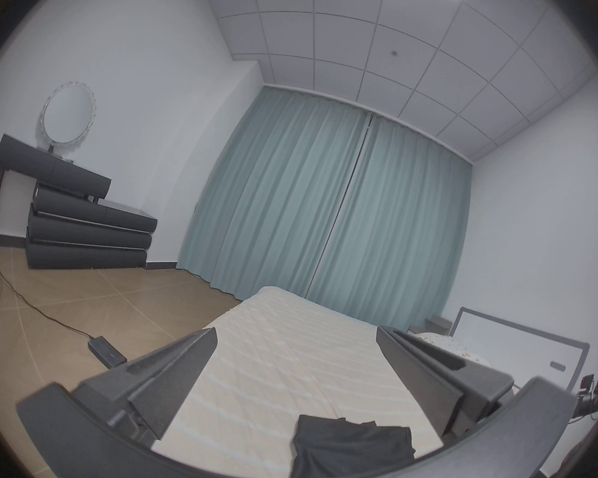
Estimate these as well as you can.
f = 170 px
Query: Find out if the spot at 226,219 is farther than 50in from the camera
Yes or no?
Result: yes
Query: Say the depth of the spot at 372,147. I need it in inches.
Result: approx. 74.6in
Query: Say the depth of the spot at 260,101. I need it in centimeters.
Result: approx. 208.4cm
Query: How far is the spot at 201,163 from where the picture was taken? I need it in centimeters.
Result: approx. 176.9cm
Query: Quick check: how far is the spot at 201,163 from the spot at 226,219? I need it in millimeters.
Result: approx. 732mm
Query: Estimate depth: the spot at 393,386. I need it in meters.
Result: approx. 0.502m
